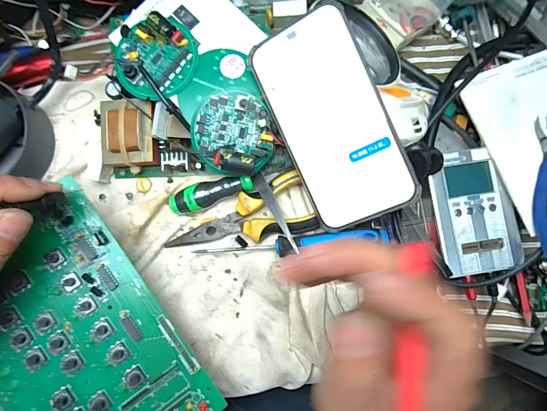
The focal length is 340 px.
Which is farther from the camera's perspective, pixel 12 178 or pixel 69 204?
pixel 69 204

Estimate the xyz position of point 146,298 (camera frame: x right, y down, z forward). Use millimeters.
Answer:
(-100, 73, 256)

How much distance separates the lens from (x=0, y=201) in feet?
0.624

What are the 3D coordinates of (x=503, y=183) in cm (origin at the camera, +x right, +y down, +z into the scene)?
(19.0, -1.8, 29.7)

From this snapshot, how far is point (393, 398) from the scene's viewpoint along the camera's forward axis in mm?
149

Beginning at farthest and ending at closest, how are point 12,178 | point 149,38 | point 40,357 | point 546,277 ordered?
point 546,277
point 149,38
point 40,357
point 12,178

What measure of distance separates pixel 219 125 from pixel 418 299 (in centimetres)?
20.9

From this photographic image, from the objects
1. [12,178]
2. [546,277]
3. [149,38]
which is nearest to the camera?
[12,178]

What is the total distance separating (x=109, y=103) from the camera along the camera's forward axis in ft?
0.965

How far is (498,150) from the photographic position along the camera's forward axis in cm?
29.9

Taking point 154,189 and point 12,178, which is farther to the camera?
point 154,189

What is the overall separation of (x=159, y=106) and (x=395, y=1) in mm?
242

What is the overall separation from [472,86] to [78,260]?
1.157 feet

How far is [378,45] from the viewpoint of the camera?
1.048ft

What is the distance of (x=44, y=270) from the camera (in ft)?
0.797

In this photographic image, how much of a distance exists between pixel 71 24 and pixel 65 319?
11.73 inches

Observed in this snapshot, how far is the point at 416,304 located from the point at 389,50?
0.269 metres

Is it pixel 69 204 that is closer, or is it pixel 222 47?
pixel 69 204

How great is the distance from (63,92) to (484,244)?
414 mm

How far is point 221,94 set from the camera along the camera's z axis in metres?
0.278

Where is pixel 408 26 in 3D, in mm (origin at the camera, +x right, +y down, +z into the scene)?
(123, -165, 327)

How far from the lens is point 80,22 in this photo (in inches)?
13.78

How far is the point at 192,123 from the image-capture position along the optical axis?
0.909 ft
